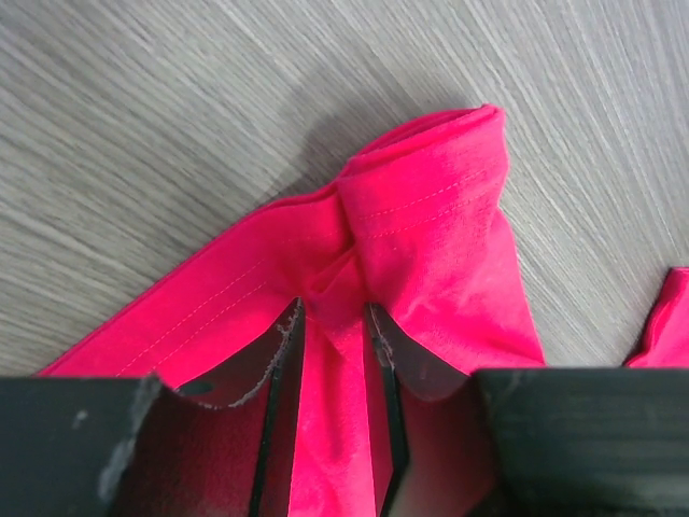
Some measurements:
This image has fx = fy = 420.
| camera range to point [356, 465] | 16.9 centimetres. |
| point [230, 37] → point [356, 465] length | 16.1 centimetres. |
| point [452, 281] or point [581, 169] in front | Point [452, 281]. |
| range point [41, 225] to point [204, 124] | 5.4 centimetres. |
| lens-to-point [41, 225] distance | 11.6 centimetres. |
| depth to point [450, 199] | 14.4 centimetres. |
